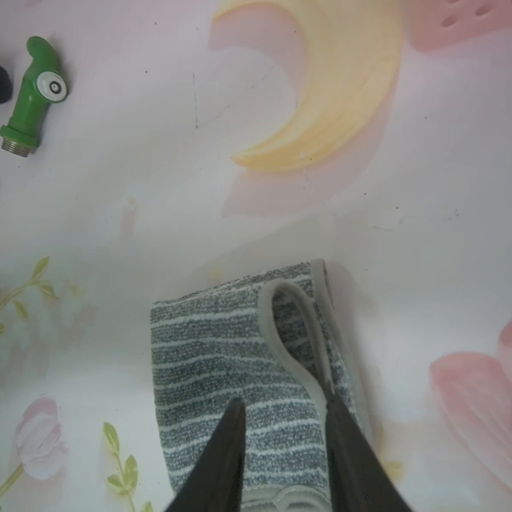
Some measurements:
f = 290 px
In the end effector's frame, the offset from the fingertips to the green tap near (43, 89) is 23.1 centimetres to the left, 9.5 centimetres up and 24.4 centimetres forward.
